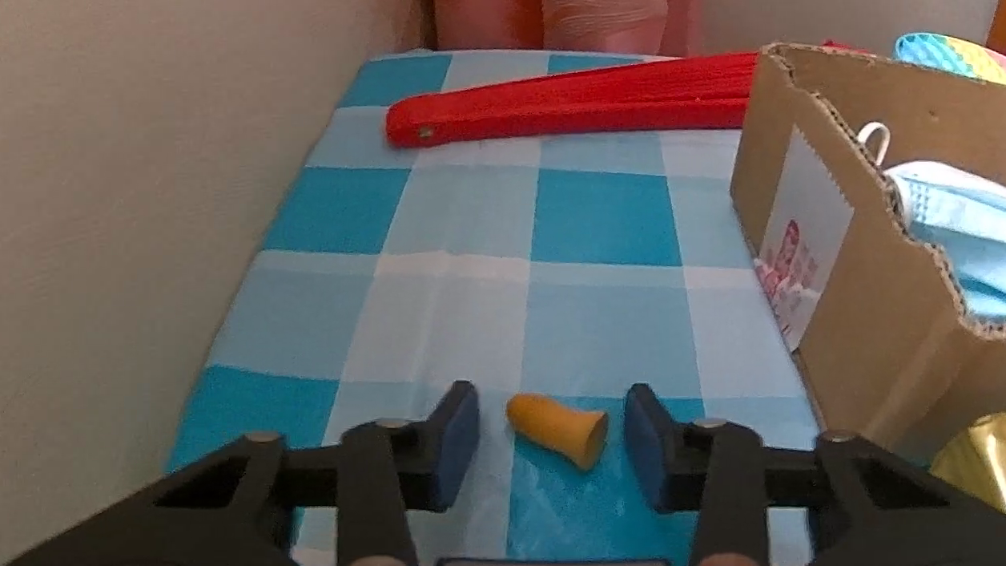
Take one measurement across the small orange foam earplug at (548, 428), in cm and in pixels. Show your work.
Actual size ≈ 2.7 cm
Endpoints: (508, 418), (604, 444)
Apparent size = √((604 - 508)² + (444 - 418)²) = 99 px
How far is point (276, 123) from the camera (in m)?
0.226
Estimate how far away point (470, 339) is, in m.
0.184
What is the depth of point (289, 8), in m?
0.225
